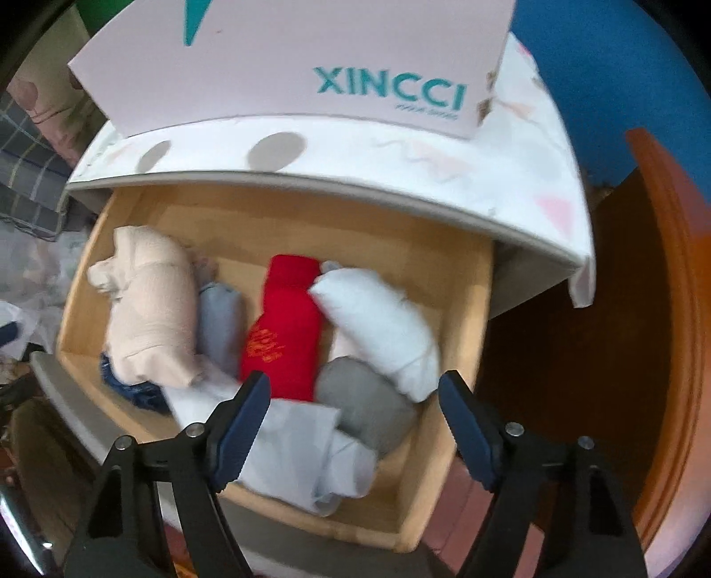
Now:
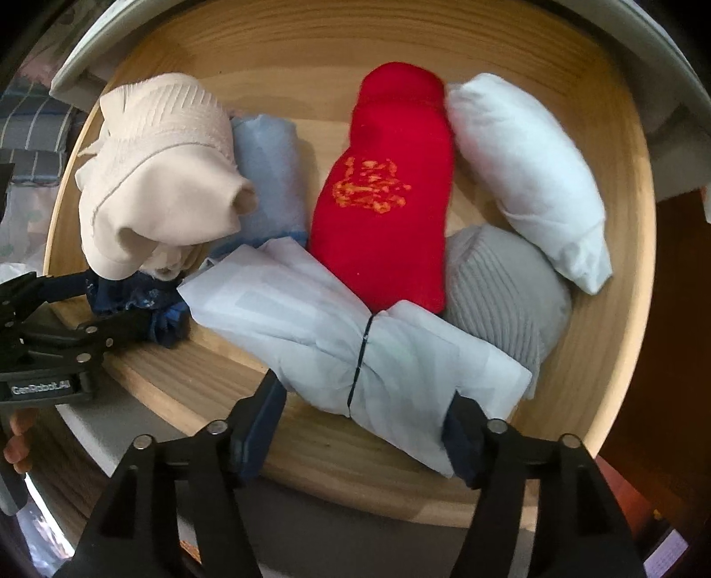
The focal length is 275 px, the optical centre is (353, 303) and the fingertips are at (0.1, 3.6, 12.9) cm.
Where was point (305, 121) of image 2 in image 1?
[249, 266]
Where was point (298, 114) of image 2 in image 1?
[246, 259]
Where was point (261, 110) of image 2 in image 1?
[221, 254]
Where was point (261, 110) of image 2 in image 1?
[221, 253]
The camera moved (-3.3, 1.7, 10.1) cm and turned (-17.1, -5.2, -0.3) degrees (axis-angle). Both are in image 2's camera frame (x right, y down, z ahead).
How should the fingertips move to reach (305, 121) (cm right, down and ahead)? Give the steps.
Match in image 1: (249, 266)
Lens distortion: too large to triangulate
Depth ≈ 19.3 cm
Right of the camera ≈ -4.1 cm
Down from the camera ≈ -15.4 cm
Offset = (right, down, depth) − fingertips = (-4.1, -15.4, 19.3) − (0.1, 3.6, 12.9) = (-4.2, -19.0, 6.4) cm
Between the fingers? no
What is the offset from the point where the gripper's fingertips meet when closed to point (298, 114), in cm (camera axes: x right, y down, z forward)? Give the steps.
Match in image 1: (246, 259)
Lens distortion: too large to triangulate
Depth ≈ 19.4 cm
Right of the camera ≈ -4.8 cm
Down from the camera ≈ -16.5 cm
Offset = (right, down, depth) − fingertips = (-4.8, -16.5, 19.4) − (0.1, 3.6, 12.9) = (-4.9, -20.1, 6.5) cm
Between the fingers? no
